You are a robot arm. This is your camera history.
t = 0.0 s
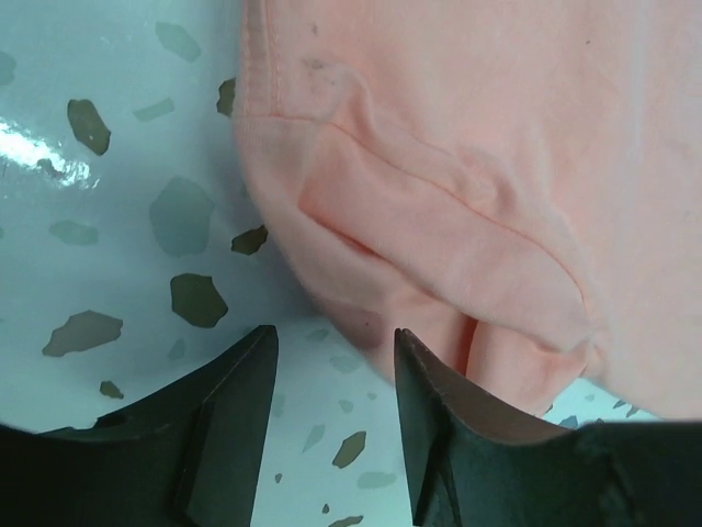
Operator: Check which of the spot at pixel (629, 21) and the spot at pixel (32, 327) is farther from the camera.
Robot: the spot at pixel (629, 21)
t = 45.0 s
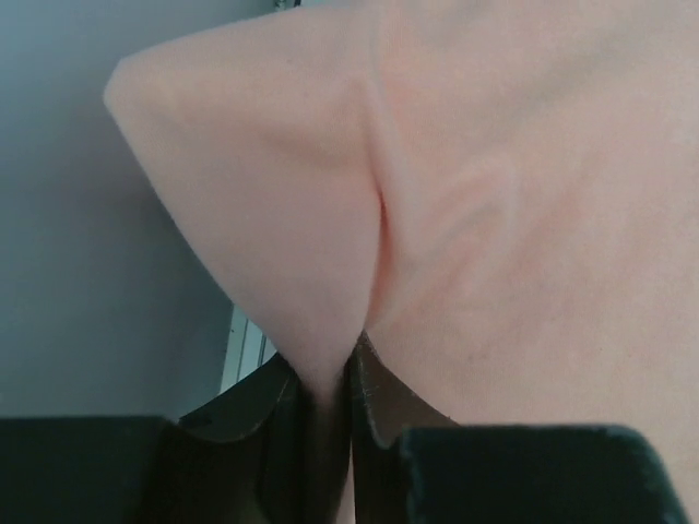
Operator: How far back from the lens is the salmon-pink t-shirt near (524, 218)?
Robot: approximately 6.1 inches
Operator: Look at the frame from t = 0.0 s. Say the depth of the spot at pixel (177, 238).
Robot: approximately 5.0 inches
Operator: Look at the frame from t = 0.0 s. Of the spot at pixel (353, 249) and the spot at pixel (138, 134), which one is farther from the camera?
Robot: the spot at pixel (353, 249)
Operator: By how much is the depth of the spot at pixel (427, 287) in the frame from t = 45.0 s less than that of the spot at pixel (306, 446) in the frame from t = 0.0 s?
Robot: 1.1 inches
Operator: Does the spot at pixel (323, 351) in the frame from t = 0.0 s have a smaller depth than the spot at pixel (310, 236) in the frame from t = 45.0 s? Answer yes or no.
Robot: no
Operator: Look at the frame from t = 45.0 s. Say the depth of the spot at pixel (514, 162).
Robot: approximately 6.0 inches
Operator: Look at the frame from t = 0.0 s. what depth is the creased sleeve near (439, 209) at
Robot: approximately 5.9 inches
